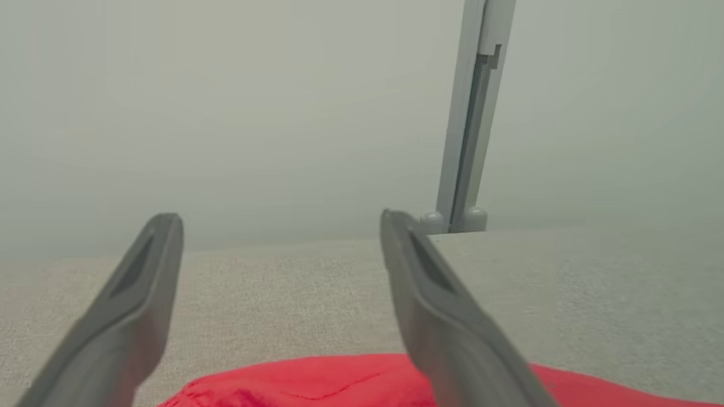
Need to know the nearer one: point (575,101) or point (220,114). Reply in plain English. Point (220,114), by the look of it.
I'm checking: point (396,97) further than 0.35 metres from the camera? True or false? true
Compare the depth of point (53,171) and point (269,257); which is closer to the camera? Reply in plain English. Point (269,257), it seems.
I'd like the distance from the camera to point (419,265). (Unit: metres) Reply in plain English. Around 0.092 metres.
